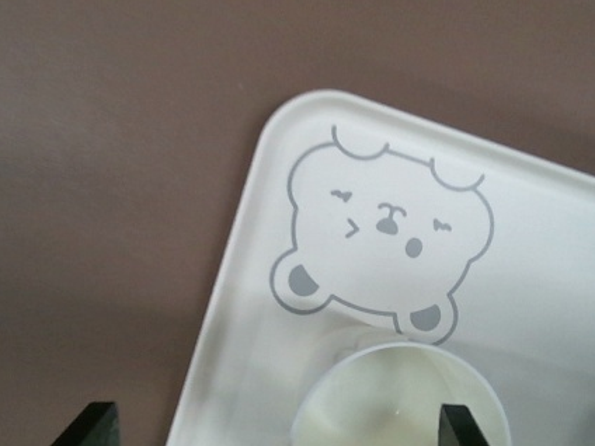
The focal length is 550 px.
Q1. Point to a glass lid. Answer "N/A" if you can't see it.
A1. N/A

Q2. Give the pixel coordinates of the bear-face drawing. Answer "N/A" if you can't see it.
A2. <386, 230>

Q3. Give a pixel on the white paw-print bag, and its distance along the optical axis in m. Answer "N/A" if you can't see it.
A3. N/A

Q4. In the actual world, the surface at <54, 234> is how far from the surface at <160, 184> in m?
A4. 0.054 metres

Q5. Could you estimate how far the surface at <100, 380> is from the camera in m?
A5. 0.253 metres

